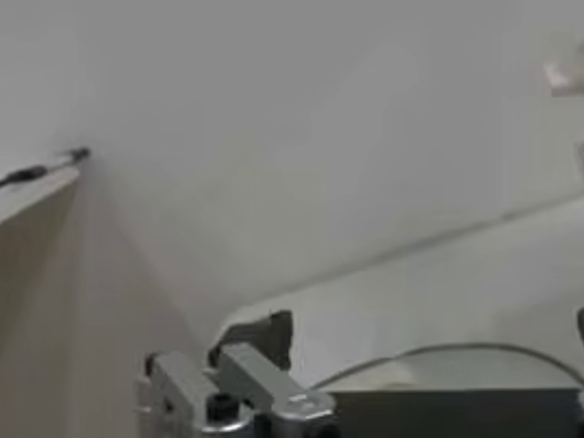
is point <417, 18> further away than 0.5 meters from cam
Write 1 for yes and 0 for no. 1
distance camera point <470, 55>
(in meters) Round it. 0.70 meters
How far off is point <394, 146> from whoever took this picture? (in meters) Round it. 0.74 meters
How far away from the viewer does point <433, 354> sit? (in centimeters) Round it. 55 centimeters
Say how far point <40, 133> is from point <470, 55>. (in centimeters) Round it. 45 centimeters
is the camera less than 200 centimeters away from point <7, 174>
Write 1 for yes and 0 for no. 1
